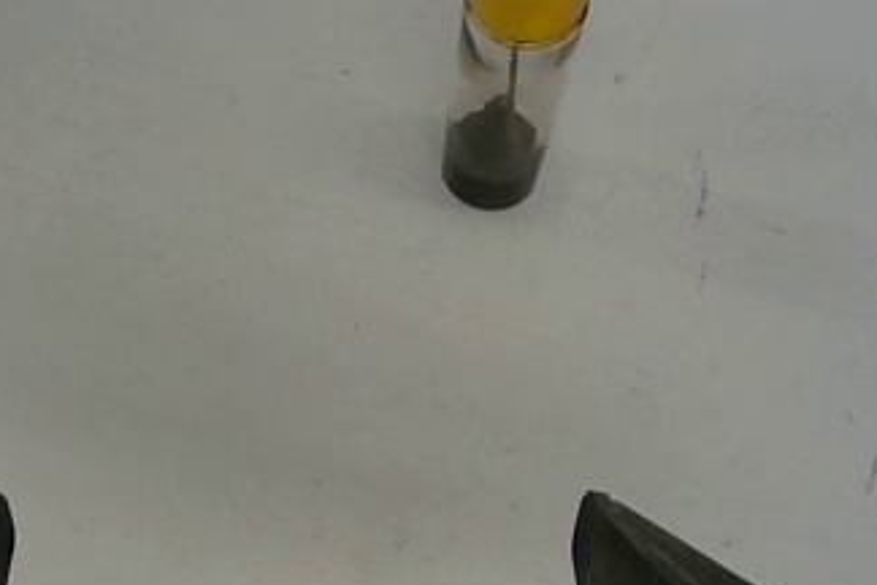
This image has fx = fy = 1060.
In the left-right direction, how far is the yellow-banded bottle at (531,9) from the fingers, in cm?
I need to move sideways to line up with the yellow-banded bottle at (531,9), and the move is 6.8 centimeters to the right.

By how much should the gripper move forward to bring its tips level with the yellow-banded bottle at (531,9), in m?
The along-axis distance from the fingertips to the yellow-banded bottle at (531,9) works out to 0.229 meters.

